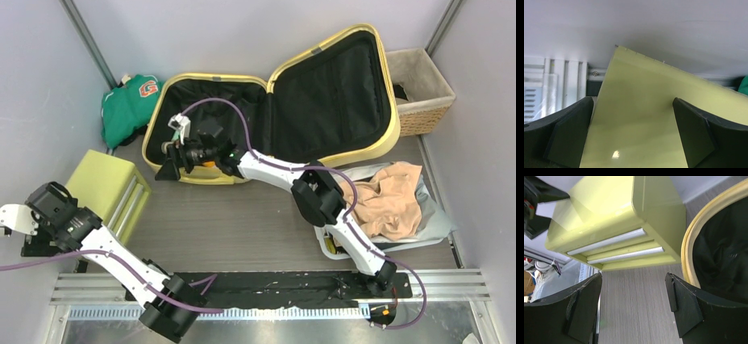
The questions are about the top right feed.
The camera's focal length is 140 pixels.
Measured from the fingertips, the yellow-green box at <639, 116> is 1.7 centimeters away.
